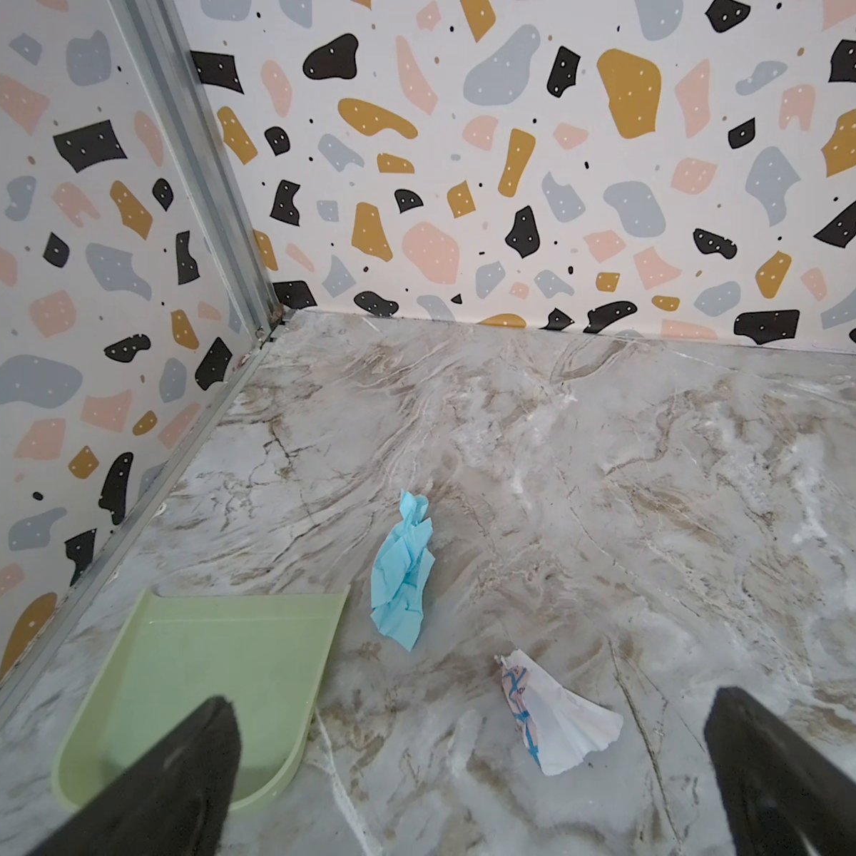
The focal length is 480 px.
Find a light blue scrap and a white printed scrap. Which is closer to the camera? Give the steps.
Light blue scrap: pixel (402, 578), depth ~ 29.8 cm
White printed scrap: pixel (559, 722), depth ~ 24.6 cm
Depths: 24.6 < 29.8
Answer: white printed scrap
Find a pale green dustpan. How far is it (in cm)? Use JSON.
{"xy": [195, 682], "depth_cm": 27.5}
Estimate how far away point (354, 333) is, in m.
0.487
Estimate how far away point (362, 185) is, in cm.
44.3
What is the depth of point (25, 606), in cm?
33.7
